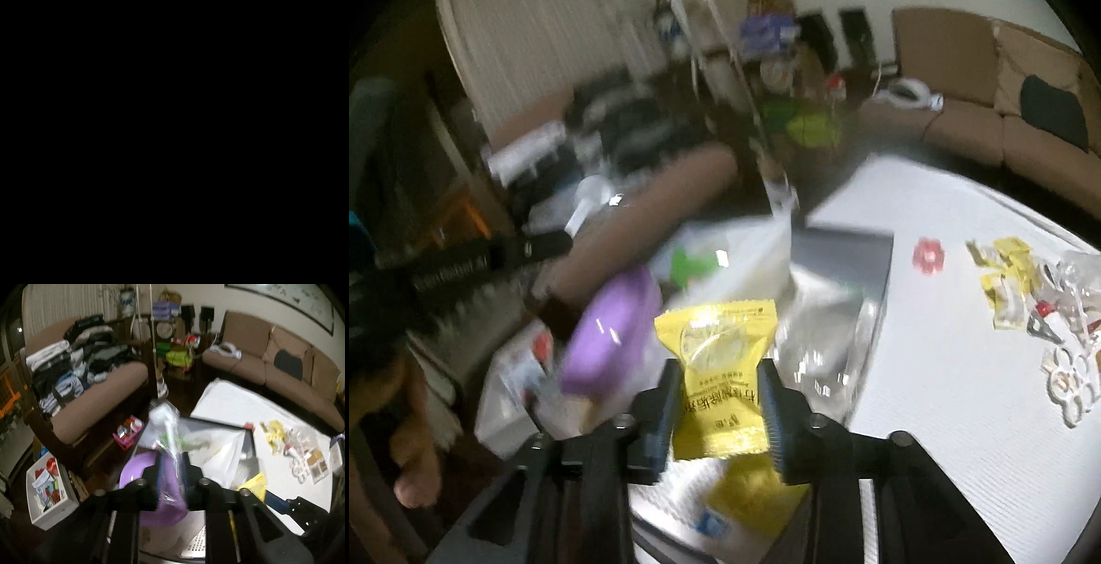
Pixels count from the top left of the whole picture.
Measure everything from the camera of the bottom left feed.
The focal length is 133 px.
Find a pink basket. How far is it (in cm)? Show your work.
Location: (127, 432)
Opposite edges: (118, 443), (141, 420)
Apparent size = sqrt((141 - 118)^2 + (443 - 420)^2) = 33 px
Physical size ≈ 22.7 cm
Depth = focal length * physical size / apparent size = 133 * 22.7 / 33 = 91.5 cm
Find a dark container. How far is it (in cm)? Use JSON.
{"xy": [248, 439], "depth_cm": 30.3}
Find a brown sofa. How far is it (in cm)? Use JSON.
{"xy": [97, 404], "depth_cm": 60.8}
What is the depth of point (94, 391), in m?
0.623
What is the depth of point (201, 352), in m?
1.147
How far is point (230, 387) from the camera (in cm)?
65.4
